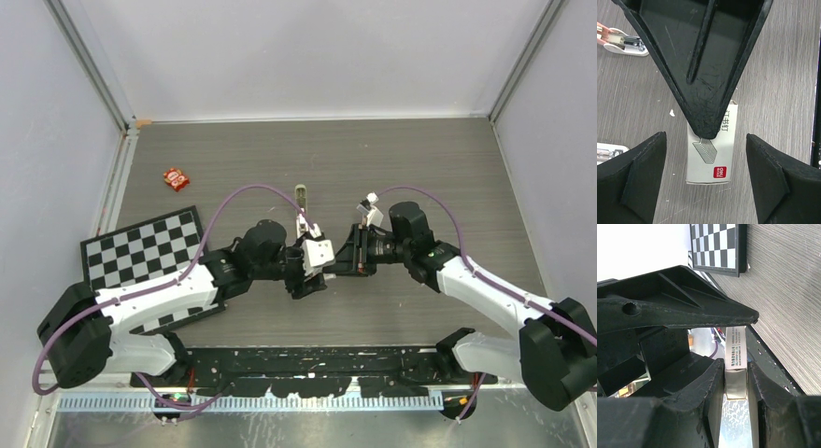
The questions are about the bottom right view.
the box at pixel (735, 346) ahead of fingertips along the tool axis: 0.6 centimetres
